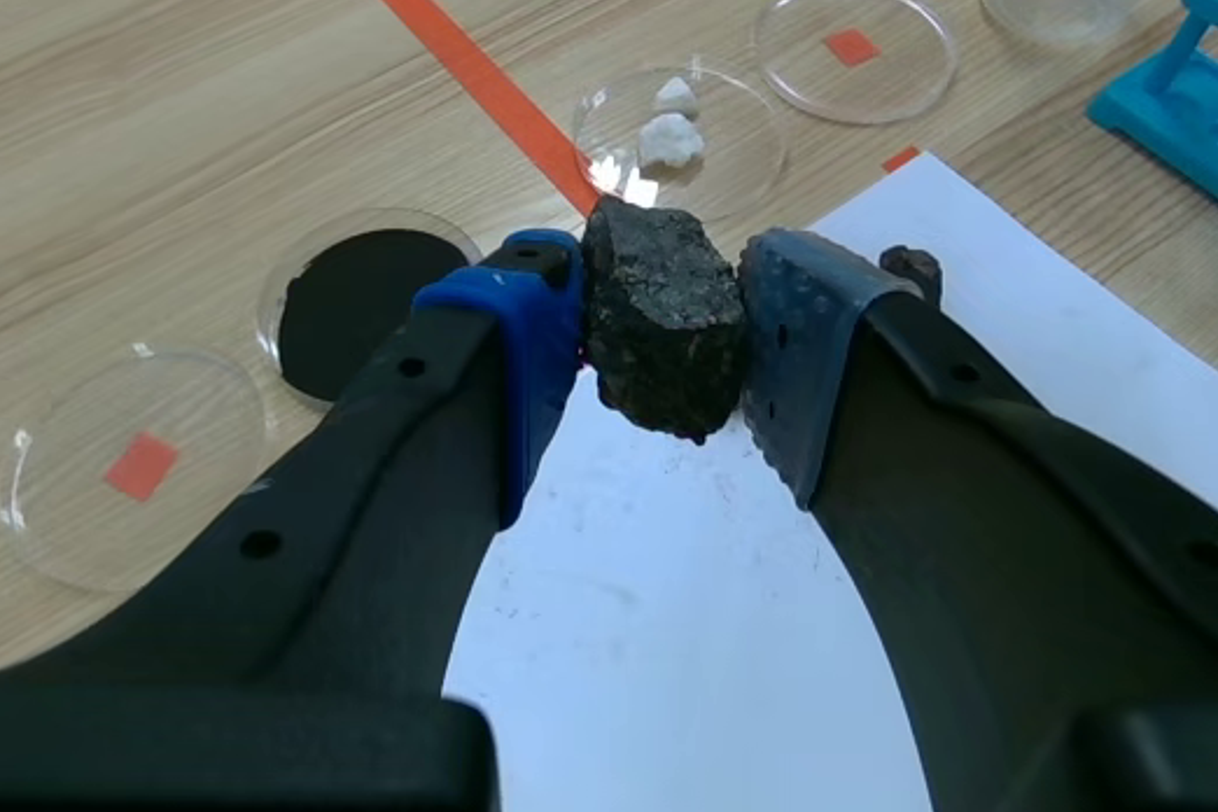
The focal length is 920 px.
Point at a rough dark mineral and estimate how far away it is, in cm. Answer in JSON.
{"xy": [659, 285], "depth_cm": 14.6}
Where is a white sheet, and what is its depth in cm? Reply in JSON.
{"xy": [712, 621], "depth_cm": 28.4}
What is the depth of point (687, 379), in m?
0.142
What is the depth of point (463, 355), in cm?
10.7
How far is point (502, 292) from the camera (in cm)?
12.0
